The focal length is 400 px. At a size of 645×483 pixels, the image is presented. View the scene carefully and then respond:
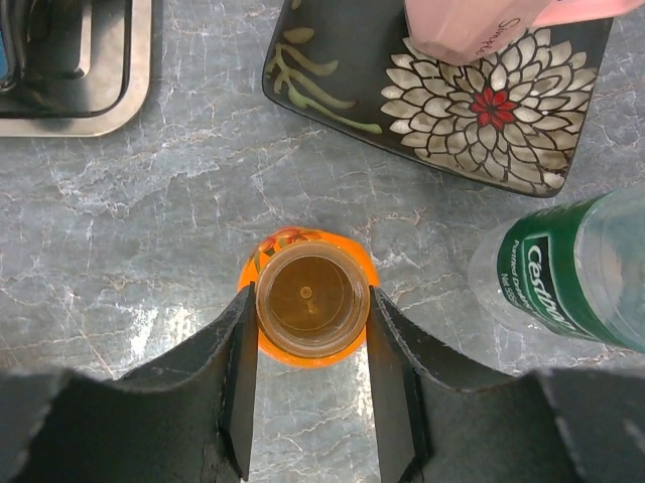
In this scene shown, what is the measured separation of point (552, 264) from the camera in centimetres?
15.3

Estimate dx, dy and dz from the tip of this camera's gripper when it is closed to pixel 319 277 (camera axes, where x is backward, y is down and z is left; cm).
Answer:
(-0.7, -0.7, -0.2)

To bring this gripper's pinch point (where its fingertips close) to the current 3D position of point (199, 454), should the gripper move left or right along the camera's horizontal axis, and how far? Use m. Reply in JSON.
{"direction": "left", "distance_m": 0.018}

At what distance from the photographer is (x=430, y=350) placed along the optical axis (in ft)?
0.29

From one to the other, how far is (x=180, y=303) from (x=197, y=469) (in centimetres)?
17.9

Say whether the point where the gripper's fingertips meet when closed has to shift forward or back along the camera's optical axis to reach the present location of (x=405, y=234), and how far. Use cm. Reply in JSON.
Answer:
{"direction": "forward", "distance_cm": 9.9}

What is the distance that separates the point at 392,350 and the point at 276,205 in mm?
168

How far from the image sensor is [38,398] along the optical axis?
0.03 metres

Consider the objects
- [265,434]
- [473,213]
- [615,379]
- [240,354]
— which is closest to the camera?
[615,379]

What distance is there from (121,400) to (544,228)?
0.555 feet

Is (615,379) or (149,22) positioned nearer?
(615,379)

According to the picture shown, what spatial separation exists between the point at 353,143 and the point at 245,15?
0.364 feet

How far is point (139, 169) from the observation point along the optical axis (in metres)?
0.24

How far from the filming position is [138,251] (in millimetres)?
237

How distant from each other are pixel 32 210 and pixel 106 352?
9.7 centimetres

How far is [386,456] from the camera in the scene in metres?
0.10

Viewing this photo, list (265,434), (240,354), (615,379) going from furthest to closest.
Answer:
(265,434) → (240,354) → (615,379)

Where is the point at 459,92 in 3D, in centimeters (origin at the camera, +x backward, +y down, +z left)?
(-25.0, -9.6, -8.8)

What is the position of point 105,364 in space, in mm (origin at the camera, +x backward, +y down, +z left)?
(-229, 72, 126)

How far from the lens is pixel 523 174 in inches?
9.27

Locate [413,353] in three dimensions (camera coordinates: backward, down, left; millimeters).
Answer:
(-86, 24, -20)

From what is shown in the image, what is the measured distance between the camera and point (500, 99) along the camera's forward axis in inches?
9.88

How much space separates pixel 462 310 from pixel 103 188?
0.767ft

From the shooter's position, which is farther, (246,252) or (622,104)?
(622,104)

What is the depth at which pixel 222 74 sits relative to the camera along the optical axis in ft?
0.82

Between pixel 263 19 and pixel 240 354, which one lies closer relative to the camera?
pixel 240 354

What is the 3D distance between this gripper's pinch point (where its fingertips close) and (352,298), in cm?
1.5
